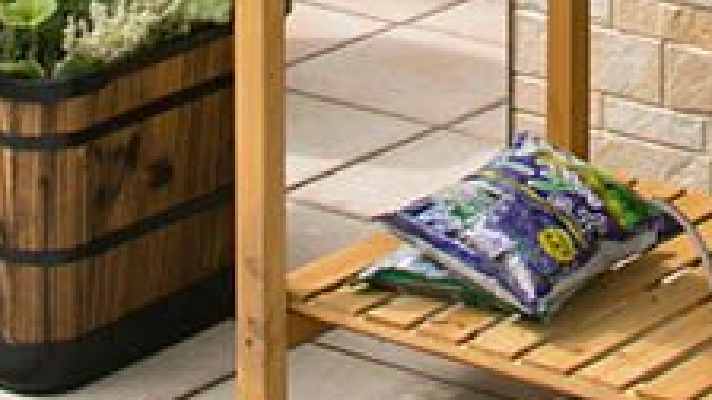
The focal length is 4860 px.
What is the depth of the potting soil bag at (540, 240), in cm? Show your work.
Edge pixels: (363, 275), (680, 230)
Actual span ≈ 37.4 cm
Span in the image = √((680 − 363)² + (275 − 230)²) = 320 px
Depth = focal length × actual span / span in the image = 4860 × 37.4 / 320 = 568.0 cm
